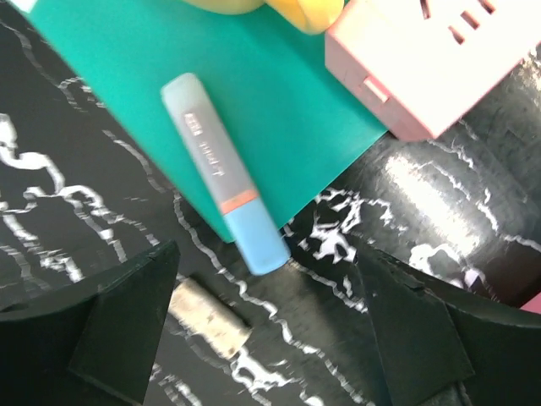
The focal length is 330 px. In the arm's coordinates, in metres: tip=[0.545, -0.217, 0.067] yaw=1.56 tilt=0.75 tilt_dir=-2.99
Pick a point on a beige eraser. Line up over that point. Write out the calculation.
Beige eraser: at (207, 317)
Spot straight below the gripper: (277, 233)
Offset right in the image ≈ -0.043 m
Offset up in the image ≈ -0.057 m
Image right, in the arm's axes = (cos(yaw), sin(yaw)) = (cos(1.56), sin(1.56)) = (0.011, 1.000)
Image up, in the arm's axes = (-sin(yaw), cos(yaw)) = (-1.000, 0.011)
Move = offset right · image right + offset up · image up = -0.043 · (0.011, 1.000) + (-0.057) · (-1.000, 0.011) = (0.057, -0.044) m
New position = tip + move = (0.545, -0.217) + (0.057, -0.044) = (0.602, -0.261) m
Distance to move = √(0.057² + (-0.044)²) = 0.072 m
Already lined up (within 0.02 m)? 0.072 ≥ 0.02, so no
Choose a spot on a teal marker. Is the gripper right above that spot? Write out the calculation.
Teal marker: at (221, 172)
Spot straight below the gripper: (277, 233)
Offset right in the image ≈ -0.030 m
Offset up in the image ≈ 0.033 m
Image right, in the arm's axes = (cos(yaw), sin(yaw)) = (cos(1.56), sin(1.56)) = (0.011, 1.000)
Image up, in the arm's axes = (-sin(yaw), cos(yaw)) = (-1.000, 0.011)
Move = offset right · image right + offset up · image up = -0.030 · (0.011, 1.000) + 0.033 · (-1.000, 0.011) = (-0.033, -0.030) m
New position = tip + move = (0.545, -0.217) + (-0.033, -0.030) = (0.512, -0.247) m
Distance to move = √((-0.033)² + (-0.030)²) = 0.045 m
Lined up (within 0.02 m)? 0.045 ≥ 0.02, so no
